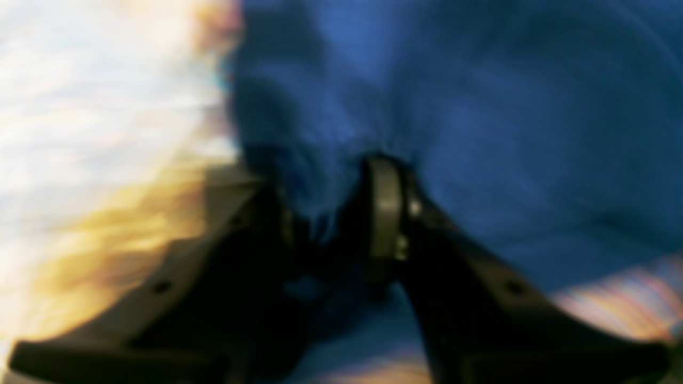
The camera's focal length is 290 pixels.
- please estimate depth for point x=34, y=150
- 0.080 m
- In this picture, how far from the camera is point x=23, y=319?
- 0.088 m
- What's the distance from my viewpoint to point x=30, y=171?
- 0.081 m
- Tell me how far it is between point x=211, y=190 and point x=34, y=150.
- 0.049 m
- Less than 0.059 m between the lens and point x=211, y=190? Reply YES or NO.
- NO
- What's the z-distance of point x=106, y=34 from the camera?
- 0.078 m
- How far is point x=31, y=301 from me, looking through this camera?
- 0.088 m
- what is distance of point x=74, y=90 to the camera
- 0.079 m
